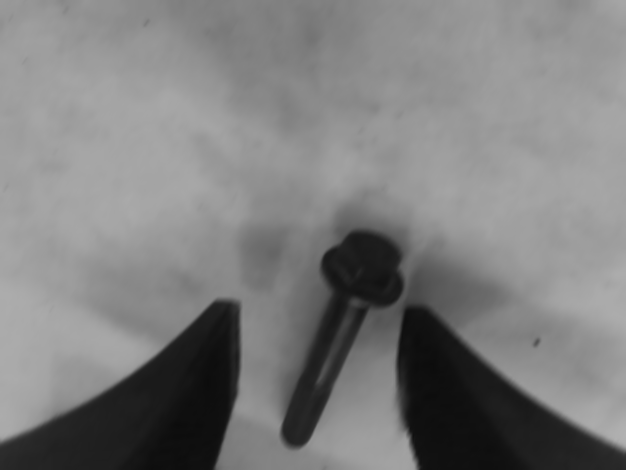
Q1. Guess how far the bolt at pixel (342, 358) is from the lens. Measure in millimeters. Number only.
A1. 127

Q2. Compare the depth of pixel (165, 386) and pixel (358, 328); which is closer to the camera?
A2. pixel (165, 386)

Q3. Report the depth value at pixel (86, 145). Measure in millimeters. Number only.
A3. 132

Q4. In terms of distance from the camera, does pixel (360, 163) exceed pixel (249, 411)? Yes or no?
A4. No

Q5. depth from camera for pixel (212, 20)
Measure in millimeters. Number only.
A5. 112

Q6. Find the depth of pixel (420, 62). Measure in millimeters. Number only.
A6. 103

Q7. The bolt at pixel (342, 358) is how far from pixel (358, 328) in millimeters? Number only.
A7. 11

